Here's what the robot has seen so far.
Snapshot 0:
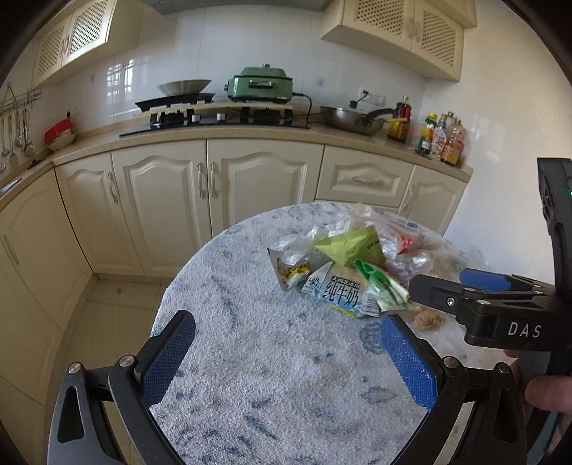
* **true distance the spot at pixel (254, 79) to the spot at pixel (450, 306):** 861 mm
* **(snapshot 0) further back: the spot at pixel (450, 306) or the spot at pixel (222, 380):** the spot at pixel (222, 380)
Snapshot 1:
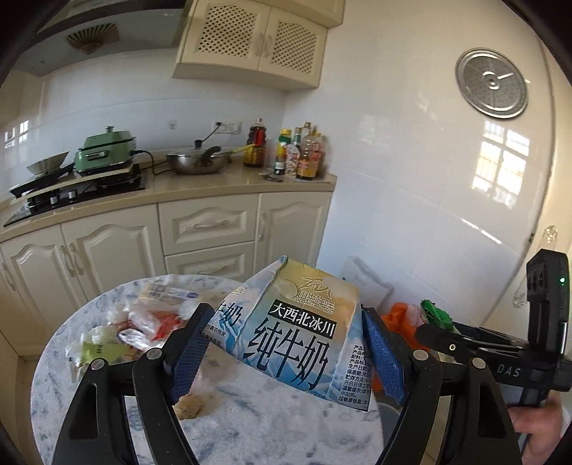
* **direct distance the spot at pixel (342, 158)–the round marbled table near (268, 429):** 1044 mm
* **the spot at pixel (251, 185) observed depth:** 818 mm
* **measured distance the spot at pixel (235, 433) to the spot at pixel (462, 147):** 902 mm
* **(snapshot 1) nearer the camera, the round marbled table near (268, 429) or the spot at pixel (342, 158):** the round marbled table near (268, 429)
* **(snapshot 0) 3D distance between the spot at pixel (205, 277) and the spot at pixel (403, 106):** 1260 mm
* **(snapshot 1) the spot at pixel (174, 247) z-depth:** 763 mm
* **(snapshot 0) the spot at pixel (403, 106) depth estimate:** 904 mm
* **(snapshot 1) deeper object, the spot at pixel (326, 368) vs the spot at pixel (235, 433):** the spot at pixel (235, 433)
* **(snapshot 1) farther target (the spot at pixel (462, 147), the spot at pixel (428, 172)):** the spot at pixel (428, 172)
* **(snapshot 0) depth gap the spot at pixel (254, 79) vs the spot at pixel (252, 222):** 250 mm
